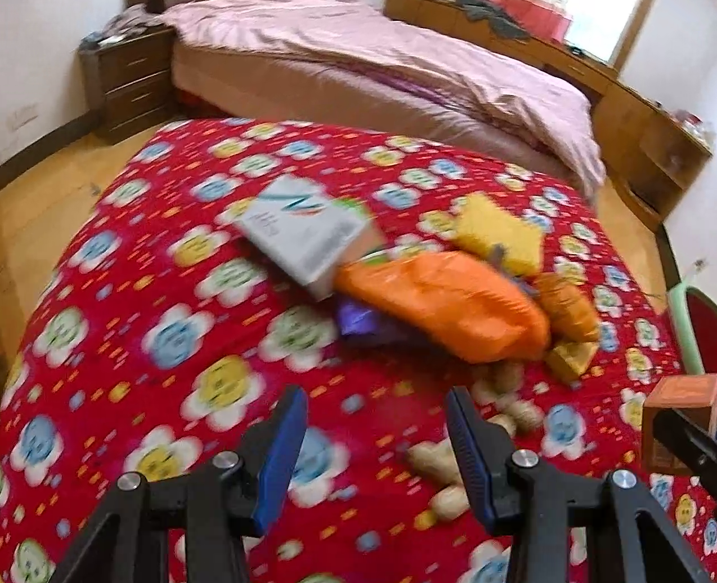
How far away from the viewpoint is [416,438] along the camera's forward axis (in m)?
0.17

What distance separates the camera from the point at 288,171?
0.996 ft

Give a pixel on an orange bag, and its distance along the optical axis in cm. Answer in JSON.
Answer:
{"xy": [453, 310], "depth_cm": 17.4}

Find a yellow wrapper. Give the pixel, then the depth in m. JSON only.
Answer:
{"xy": [498, 231], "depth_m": 0.274}

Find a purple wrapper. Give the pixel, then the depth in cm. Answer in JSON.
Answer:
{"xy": [363, 321], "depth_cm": 18.7}

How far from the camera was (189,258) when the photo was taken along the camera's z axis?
21.5cm

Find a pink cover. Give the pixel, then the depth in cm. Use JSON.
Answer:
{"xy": [385, 62], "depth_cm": 90.1}

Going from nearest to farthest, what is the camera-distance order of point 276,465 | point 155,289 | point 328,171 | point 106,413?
1. point 276,465
2. point 106,413
3. point 155,289
4. point 328,171

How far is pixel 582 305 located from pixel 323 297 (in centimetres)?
17.0

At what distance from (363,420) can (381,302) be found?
0.06 m

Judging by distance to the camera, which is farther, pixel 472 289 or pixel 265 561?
pixel 472 289

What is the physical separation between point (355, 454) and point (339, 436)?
0.01 m

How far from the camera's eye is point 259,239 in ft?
0.70

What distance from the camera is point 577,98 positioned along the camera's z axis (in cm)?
139.0

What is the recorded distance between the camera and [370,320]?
188 millimetres

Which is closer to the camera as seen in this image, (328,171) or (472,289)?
(472,289)

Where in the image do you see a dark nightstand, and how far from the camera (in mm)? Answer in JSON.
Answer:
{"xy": [126, 79], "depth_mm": 1104}

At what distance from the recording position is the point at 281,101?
1085 mm

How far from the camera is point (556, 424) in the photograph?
0.18 metres

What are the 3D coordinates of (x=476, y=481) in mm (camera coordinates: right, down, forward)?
(29, 48, 74)

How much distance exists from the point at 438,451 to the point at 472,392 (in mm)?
47

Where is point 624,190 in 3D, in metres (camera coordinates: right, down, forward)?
(2.025, -0.810, 1.993)

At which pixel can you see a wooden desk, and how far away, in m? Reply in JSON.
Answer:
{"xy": [639, 118], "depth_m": 1.818}
